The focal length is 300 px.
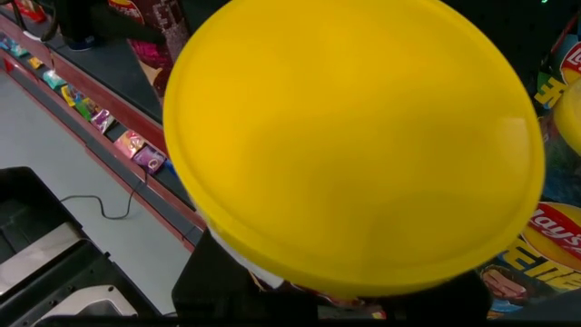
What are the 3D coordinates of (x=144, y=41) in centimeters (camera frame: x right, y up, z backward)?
(-14.2, 12.5, -30.5)

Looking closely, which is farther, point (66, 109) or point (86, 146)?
point (86, 146)

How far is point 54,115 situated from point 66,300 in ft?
5.675

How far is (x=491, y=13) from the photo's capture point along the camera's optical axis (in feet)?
1.113

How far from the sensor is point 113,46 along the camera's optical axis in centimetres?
58.3

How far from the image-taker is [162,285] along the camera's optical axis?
47.52 inches

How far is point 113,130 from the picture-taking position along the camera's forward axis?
40.71 inches

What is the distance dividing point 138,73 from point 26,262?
0.335 meters

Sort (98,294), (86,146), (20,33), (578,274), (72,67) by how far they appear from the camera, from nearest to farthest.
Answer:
(578,274), (98,294), (72,67), (20,33), (86,146)

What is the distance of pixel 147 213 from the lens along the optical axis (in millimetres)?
1378

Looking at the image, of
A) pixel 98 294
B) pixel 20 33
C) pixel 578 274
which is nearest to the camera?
pixel 578 274

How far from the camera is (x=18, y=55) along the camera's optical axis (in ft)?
4.580

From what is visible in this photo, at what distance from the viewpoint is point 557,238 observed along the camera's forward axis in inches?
4.99

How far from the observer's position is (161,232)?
1.321m

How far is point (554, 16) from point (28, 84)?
240.0cm

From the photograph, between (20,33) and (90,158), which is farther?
(90,158)

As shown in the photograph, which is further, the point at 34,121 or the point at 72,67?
the point at 34,121

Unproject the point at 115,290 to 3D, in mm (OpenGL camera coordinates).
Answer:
(-240, -180, -428)

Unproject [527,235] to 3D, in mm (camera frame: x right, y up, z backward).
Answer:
(117, -34, -142)

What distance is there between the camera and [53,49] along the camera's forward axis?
0.598 metres

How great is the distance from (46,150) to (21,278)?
1.553m

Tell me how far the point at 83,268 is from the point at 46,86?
3.663 feet

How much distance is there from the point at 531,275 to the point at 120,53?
658 mm
